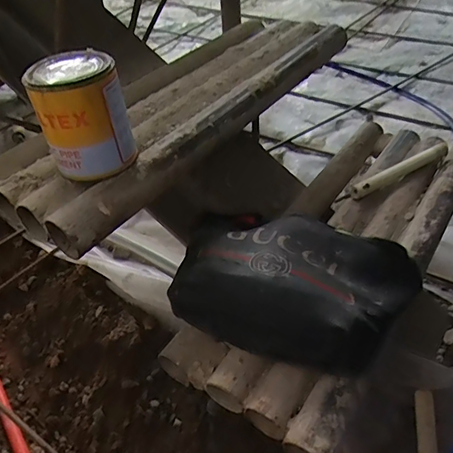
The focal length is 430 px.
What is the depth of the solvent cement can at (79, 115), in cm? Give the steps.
Opposite edges: (64, 51), (97, 180)
Actual size ~ 13.1 cm
Apparent size = sqrt((97 - 64)**2 + (180 - 51)**2) = 133 px
Distance from the camera = focal length * actual size / apparent size = 430 * 13.1 / 133 = 42.4 cm
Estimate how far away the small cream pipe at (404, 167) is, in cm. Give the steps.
Opposite edges: (350, 196), (448, 147)
Actual size ~ 16.5 cm
Apparent size = sqrt((448 - 350)**2 + (196 - 147)**2) = 110 px
Distance from the camera = focal length * actual size / apparent size = 430 * 16.5 / 110 = 64.5 cm
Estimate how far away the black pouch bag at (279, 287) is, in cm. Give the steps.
Opposite edges: (185, 249), (402, 311)
Actual size ~ 25.1 cm
Apparent size = sqrt((402 - 185)**2 + (311 - 249)**2) = 226 px
Distance from the camera = focal length * actual size / apparent size = 430 * 25.1 / 226 = 47.8 cm
